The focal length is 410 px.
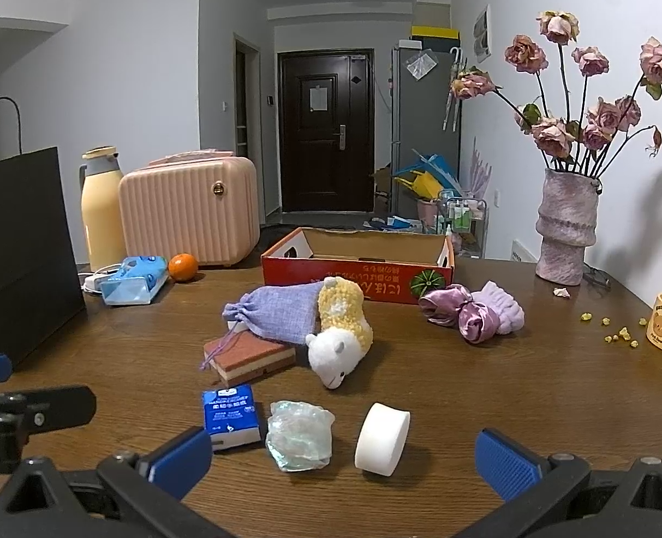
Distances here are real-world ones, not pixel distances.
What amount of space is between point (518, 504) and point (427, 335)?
0.528 meters

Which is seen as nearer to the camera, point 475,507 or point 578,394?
point 475,507

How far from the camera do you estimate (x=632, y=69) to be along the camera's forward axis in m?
0.696

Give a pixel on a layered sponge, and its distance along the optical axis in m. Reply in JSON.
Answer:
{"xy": [250, 359], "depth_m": 0.468}

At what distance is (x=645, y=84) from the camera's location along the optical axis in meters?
0.507

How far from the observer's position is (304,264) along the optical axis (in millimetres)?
696

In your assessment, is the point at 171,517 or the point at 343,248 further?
the point at 343,248

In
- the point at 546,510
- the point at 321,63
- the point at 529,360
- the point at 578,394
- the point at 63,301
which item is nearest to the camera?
the point at 546,510

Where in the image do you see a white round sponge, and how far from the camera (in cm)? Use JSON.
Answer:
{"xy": [382, 438], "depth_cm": 30.5}

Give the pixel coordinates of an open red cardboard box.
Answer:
(359,274)

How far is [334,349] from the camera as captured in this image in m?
0.432

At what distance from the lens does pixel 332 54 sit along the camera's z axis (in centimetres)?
459.9

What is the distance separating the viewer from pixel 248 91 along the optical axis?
4.190 meters

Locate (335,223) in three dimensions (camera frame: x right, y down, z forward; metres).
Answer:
(0.049, -0.539, 4.795)

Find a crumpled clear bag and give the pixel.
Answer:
[299, 435]

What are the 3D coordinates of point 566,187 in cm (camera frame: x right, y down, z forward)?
(46.5, -18.1, 70.9)

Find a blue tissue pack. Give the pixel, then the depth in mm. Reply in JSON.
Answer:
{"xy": [230, 415], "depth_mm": 374}

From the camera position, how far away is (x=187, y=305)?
0.702 m

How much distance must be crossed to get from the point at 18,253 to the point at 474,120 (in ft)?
9.047

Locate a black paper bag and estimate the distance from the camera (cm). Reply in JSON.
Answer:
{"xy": [11, 252], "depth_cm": 50.9}

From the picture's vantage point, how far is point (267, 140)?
4615 mm

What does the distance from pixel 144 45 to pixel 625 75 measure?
320.1cm

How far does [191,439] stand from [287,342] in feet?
1.281
